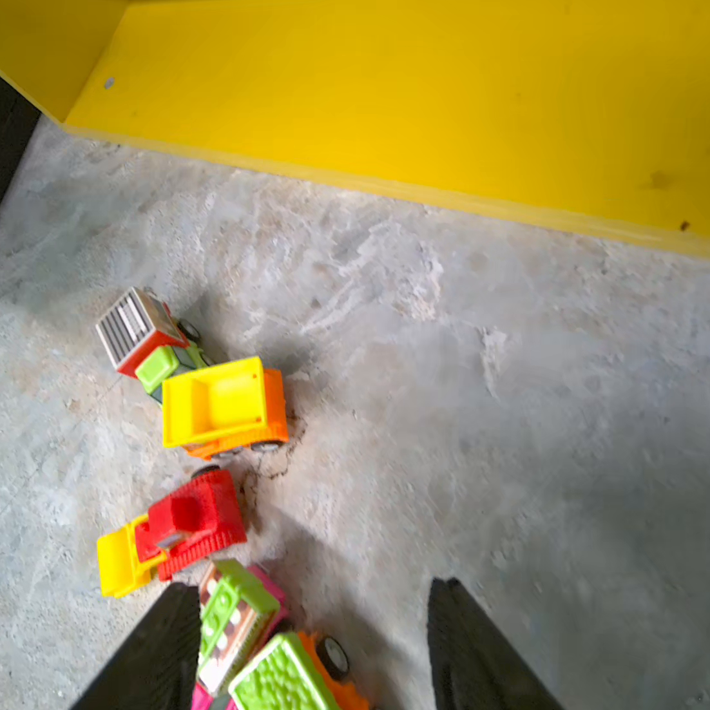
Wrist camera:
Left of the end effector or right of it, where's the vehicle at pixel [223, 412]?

left

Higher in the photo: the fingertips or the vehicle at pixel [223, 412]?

the vehicle at pixel [223, 412]

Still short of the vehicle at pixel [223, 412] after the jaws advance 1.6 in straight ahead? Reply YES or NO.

YES

